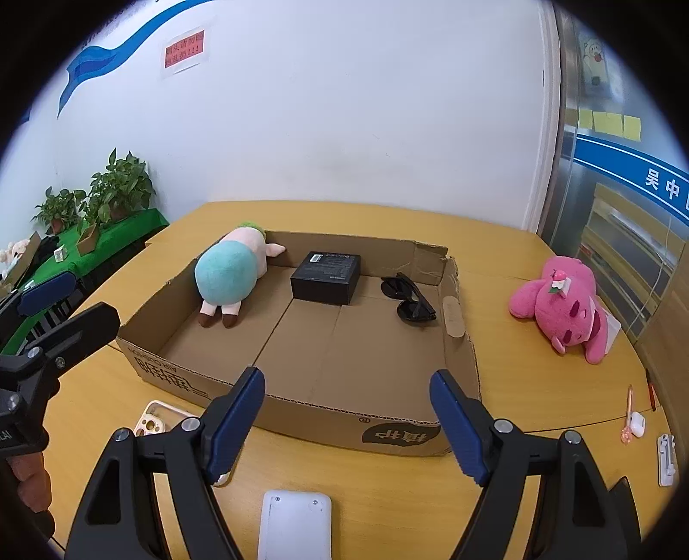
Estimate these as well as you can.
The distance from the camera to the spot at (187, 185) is 88 cm.
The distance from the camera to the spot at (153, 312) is 31 cm.
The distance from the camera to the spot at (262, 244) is 44 cm.
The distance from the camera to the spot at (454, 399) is 9 cm.
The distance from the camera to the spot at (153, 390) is 28 cm.
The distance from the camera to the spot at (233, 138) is 74 cm.
